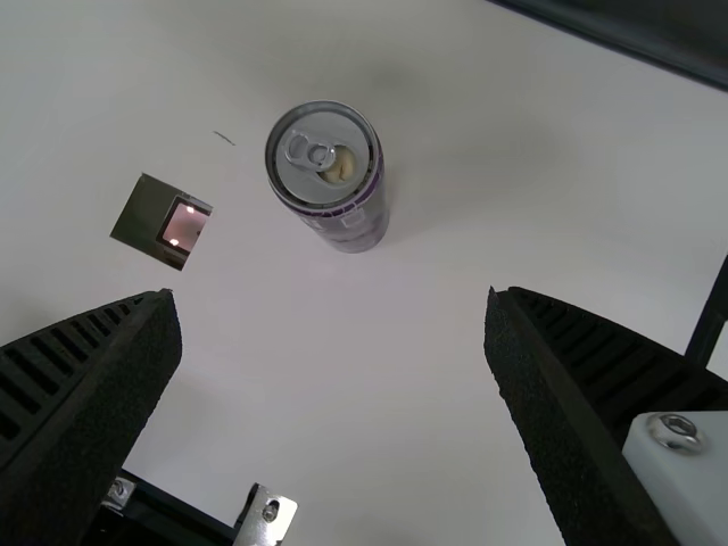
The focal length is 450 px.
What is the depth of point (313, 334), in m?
0.354
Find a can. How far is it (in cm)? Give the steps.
Pixel: (324, 159)
Edges: (271, 183), (383, 171)
Apparent span = sqrt((383 - 271)**2 + (183 - 171)**2) = 113 px
Actual span ~ 5.3 cm
Distance = focal length * actual span / apparent span = 450 * 5.3 / 113 = 21.1 cm
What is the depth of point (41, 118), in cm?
38.6
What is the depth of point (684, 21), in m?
0.317
